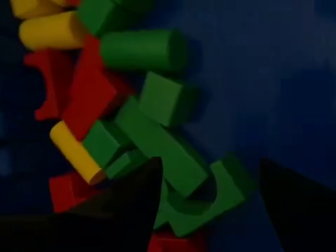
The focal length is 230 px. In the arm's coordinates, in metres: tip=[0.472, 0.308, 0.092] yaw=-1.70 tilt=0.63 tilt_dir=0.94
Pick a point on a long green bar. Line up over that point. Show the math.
Long green bar: at (159, 143)
Going straight down, the gripper lands at: (252, 150)
Error right in the picture ≈ -0.065 m
Error up in the picture ≈ 0.004 m
Picture right, in the arm's axes = (cos(yaw), sin(yaw)) = (cos(-1.70), sin(-1.70)) = (-0.129, -0.992)
Picture up, in the arm's axes = (-sin(yaw), cos(yaw)) = (0.992, -0.129)
Move = error right * picture right + error up * picture up = -0.065 * (-0.129, -0.992) + 0.004 * (0.992, -0.129) = (0.012, 0.064) m
Target = tip + move = (0.472, 0.308) + (0.012, 0.064) = (0.484, 0.372) m
Distance to move = sqrt(0.012^2 + 0.064^2) = 0.065 m
Already lined up (within 0.02 m)? 0.065 >= 0.02, so no
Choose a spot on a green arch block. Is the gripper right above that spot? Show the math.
Green arch block: at (201, 203)
Going straight down, the gripper lands at: (252, 150)
Error right in the picture ≈ -0.034 m
Error up in the picture ≈ -0.042 m
Picture right, in the arm's axes = (cos(yaw), sin(yaw)) = (cos(-1.70), sin(-1.70)) = (-0.129, -0.992)
Picture up, in the arm's axes = (-sin(yaw), cos(yaw)) = (0.992, -0.129)
Move = error right * picture right + error up * picture up = -0.034 * (-0.129, -0.992) + (-0.042) * (0.992, -0.129) = (-0.037, 0.039) m
Target = tip + move = (0.472, 0.308) + (-0.037, 0.039) = (0.435, 0.347) m
Distance to move = sqrt((-0.037)^2 + 0.039^2) = 0.054 m
Lined up (within 0.02 m)? 0.054 >= 0.02, so no
